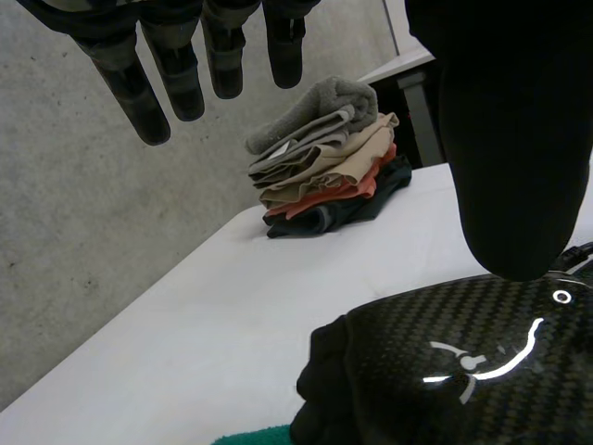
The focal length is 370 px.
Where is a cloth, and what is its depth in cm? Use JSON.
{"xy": [332, 95], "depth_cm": 52.5}
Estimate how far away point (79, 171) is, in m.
0.64
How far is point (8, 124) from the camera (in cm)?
56.2
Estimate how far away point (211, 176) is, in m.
0.91
